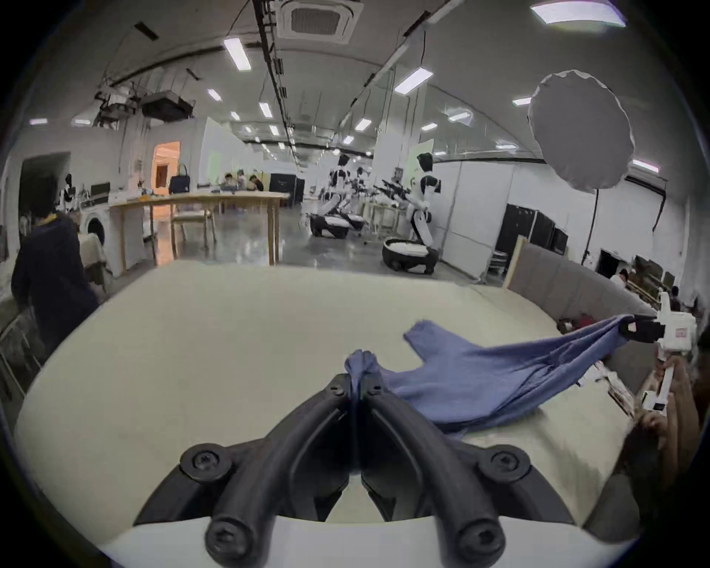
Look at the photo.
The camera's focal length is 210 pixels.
Question: Using depth, how far is the spot at x=457, y=125 from the spot at x=386, y=256? [m]
Answer: 7.79

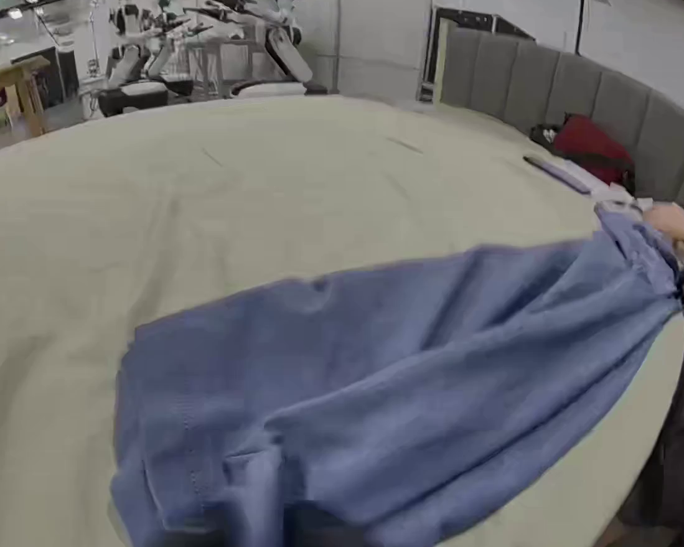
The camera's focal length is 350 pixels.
Question: Using depth, how far is the spot at x=182, y=152 from the spot at x=148, y=308? [m]
Answer: 0.35

